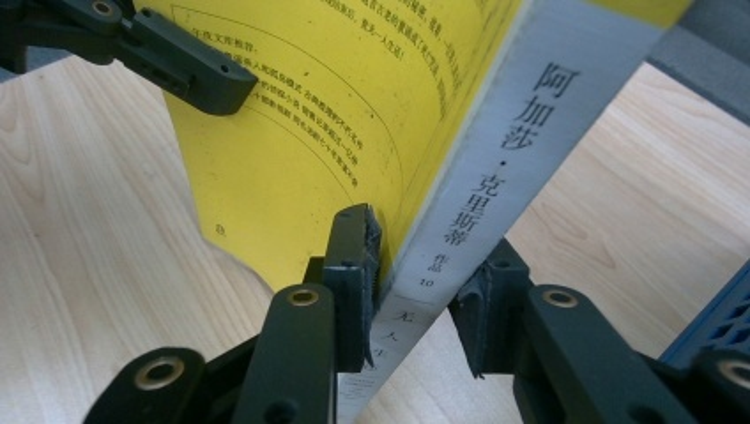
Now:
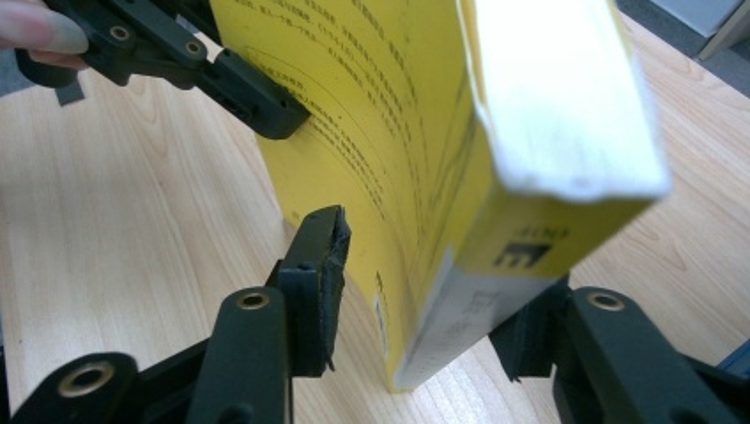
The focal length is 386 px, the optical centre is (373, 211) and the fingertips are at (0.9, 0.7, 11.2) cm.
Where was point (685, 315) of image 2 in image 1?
[616, 316]
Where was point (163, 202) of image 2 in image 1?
[40, 257]
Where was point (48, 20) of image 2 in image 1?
out of view
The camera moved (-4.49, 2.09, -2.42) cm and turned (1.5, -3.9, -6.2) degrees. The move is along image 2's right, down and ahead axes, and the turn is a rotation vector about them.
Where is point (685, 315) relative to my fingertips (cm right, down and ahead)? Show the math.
In image 1: (616, 316)
Lens distortion: small
Corrected for the turn = (616, 316) rotated by (-1.5, 3.9, 6.2) degrees = (642, 361)
Parallax in y = 361 - 315 = 46 px
Pixels from centre = 361 - 211 = 150 px
Depth = (focal length × move down - pixels from centre × move ahead) / parallax = (386 × 2.09 - 150 × (-2.42)) / 46 = (806.74 - (-363)) / 46 = 1169.74 / 46 = 25.4 cm
Right of the camera ≈ 20.8 cm
Down from the camera ≈ 6.9 cm
From the fingertips = (right, down, depth) - fingertips = (20.8, 6.9, 25.4) - (0.9, 0.7, 11.2) = (19.9, 6.2, 14.2) cm
Would the fingertips close on that exact spot? no
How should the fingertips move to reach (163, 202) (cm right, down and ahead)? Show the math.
In image 1: (40, 257)
Lens distortion: small
Corrected for the turn = (40, 257) rotated by (-1.5, 3.9, 6.2) degrees = (79, 231)
Parallax in x = 79 - 163 = -84 px
Pixels from centre = 79 - 373 = -294 px
Depth = (focal length × move right - pixels from centre × move ahead) / parallax = (386 × (-4.49) - (-294) × (-2.42)) / (-84) = (-1733.14 - 711.48) / (-84) = -2444.62 / (-84) = 29.1 cm
Right of the camera = (x - centre x) × depth / focal length = (163 - 373) × 29.1 / 386 = -15.8 cm
Down from the camera = (y - centre y) × depth / focal length = (202 - 211) × 29.1 / 386 = -0.7 cm
From the fingertips = (right, down, depth) - fingertips = (-15.8, -0.7, 29.1) - (0.9, 0.7, 11.2) = (-16.7, -1.4, 17.9) cm
Would the fingertips close on that exact spot? no
